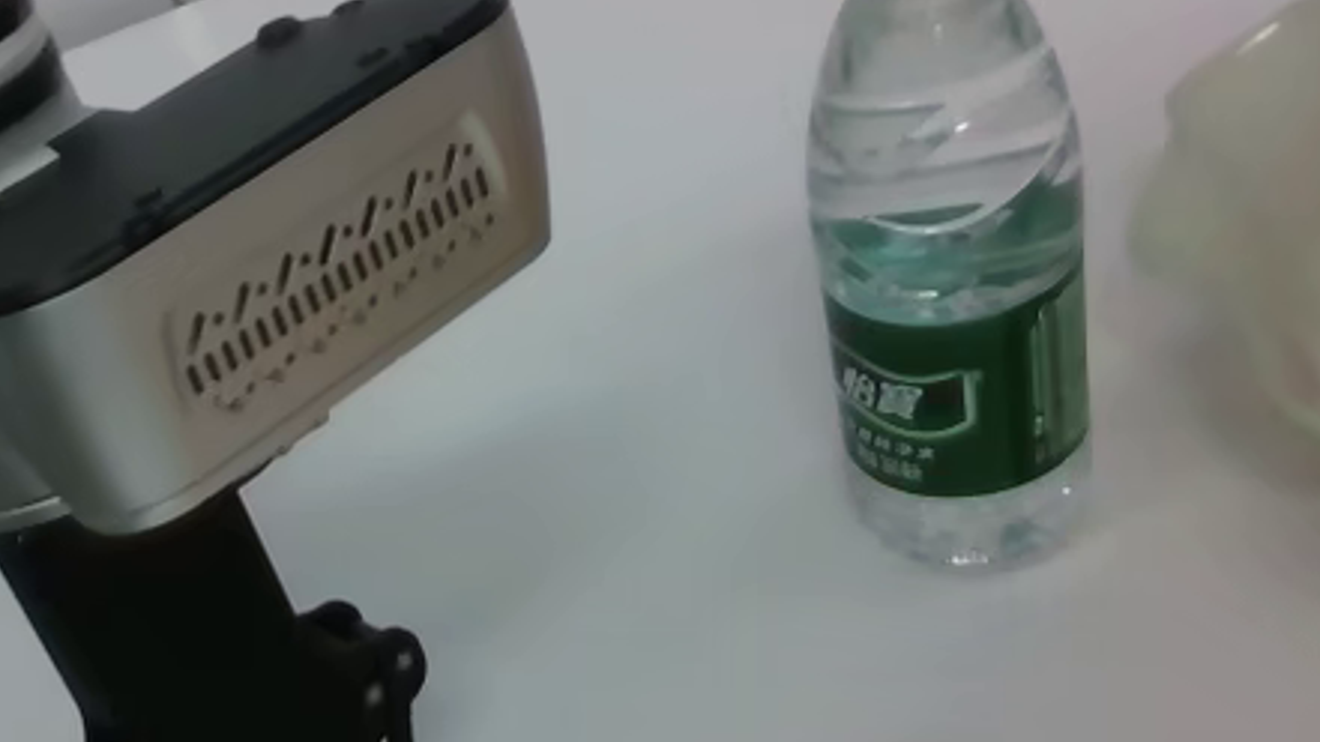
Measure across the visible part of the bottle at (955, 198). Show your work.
True size: about 5.8 cm
Endpoints: (810, 204), (1082, 194)
Apparent size = sqrt((1082 - 810)^2 + (204 - 194)^2) = 272 px
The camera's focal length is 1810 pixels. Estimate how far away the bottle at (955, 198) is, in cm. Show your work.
Depth = focal length * true size / apparent size = 1810 * 5.8 / 272 = 38.6 cm
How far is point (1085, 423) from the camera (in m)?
0.449
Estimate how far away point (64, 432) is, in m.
0.280
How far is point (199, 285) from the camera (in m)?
0.278
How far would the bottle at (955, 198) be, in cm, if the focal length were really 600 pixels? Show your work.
Depth = focal length * true size / apparent size = 600 * 5.8 / 272 = 12.8 cm
